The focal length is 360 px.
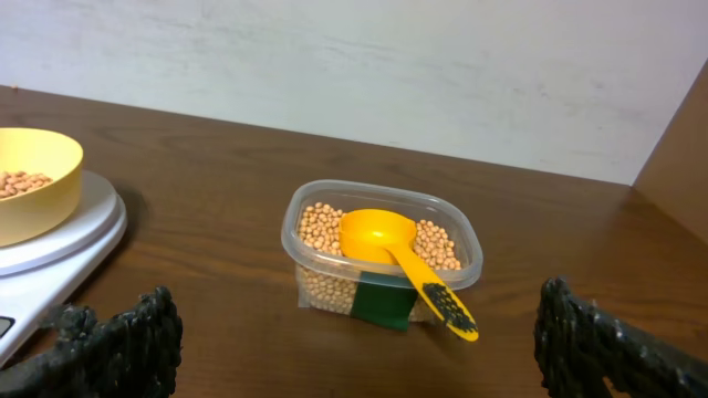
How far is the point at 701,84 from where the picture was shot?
0.58 metres

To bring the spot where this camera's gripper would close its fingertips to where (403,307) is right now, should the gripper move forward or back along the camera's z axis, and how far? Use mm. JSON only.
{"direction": "forward", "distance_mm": 188}

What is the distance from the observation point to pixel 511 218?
1.633 feet

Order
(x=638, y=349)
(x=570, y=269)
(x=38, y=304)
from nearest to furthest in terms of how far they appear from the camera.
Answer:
(x=638, y=349), (x=38, y=304), (x=570, y=269)

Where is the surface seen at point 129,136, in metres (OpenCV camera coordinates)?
(-0.321, -0.088, 0.519)

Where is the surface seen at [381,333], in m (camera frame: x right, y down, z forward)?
(0.026, 0.114, 0.298)

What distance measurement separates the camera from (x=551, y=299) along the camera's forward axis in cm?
8.6

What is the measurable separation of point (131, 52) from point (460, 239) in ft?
1.82

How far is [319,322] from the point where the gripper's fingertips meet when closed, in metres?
0.22

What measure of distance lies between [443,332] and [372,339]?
65 millimetres

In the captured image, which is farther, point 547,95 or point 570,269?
point 547,95

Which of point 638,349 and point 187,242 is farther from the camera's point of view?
point 187,242

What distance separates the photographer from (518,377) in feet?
0.93

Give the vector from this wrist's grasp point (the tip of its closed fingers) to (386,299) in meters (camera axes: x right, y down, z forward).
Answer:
(0.028, 0.044, 0.181)

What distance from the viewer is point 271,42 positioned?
0.54m

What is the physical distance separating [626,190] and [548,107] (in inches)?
9.02

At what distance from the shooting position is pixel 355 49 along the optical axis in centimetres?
54.9

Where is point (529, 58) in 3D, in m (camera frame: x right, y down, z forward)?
(0.282, -0.219, 0.562)

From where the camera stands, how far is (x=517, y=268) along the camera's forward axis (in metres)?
0.40

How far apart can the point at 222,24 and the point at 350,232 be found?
0.41 m

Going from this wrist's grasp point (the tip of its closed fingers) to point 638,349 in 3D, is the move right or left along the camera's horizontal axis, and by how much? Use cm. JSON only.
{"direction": "right", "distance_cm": 5.0}

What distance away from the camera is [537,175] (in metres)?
0.64

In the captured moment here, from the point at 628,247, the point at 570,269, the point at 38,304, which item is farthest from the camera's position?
the point at 628,247

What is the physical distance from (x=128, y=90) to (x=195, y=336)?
48.2 cm

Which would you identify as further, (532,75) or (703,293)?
(532,75)

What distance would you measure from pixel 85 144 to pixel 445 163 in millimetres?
537

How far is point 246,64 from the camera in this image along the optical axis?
558 millimetres
